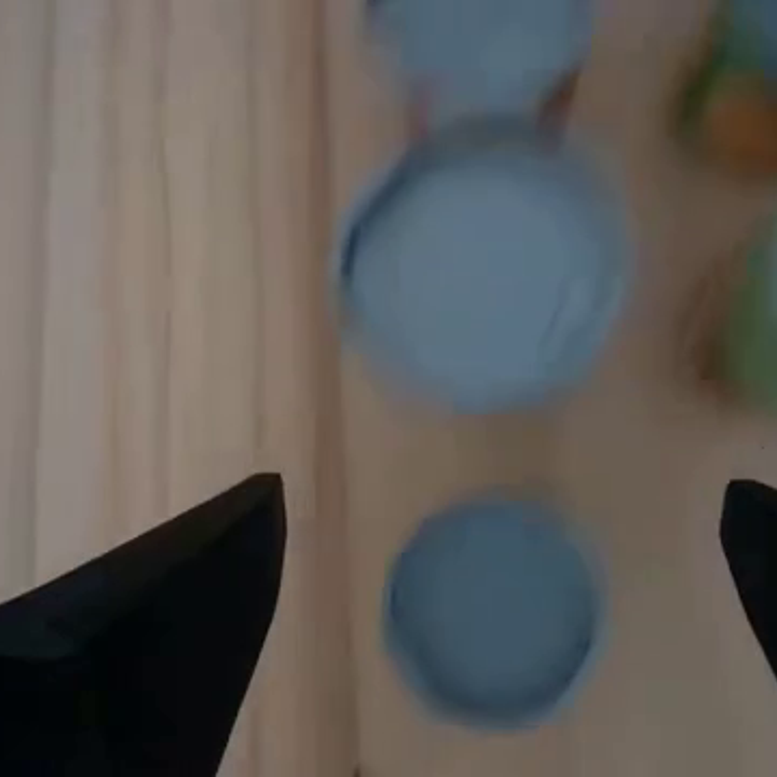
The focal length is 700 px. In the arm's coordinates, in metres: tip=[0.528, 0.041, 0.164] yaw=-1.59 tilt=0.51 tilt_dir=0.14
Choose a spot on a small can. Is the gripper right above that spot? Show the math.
Small can: pixel (497, 605)
Where the gripper would land: (523, 513)
Offset right in the picture ≈ -0.007 m
Offset up in the picture ≈ -0.026 m
Picture right, in the arm's axes = (cos(yaw), sin(yaw)) = (cos(-1.59), sin(-1.59)) = (-0.019, -1.000)
Picture up, in the arm's axes = (-sin(yaw), cos(yaw)) = (1.000, -0.019)
Move = offset right * picture right + offset up * picture up = -0.007 * (-0.019, -1.000) + (-0.026) * (1.000, -0.019) = (-0.026, 0.007) m
New position = tip + move = (0.528, 0.041) + (-0.026, 0.007) = (0.502, 0.048) m
Length of the move = sqrt((-0.026)^2 + 0.007^2) = 0.027 m
Lined up (within 0.02 m)? 0.027 >= 0.02, so no
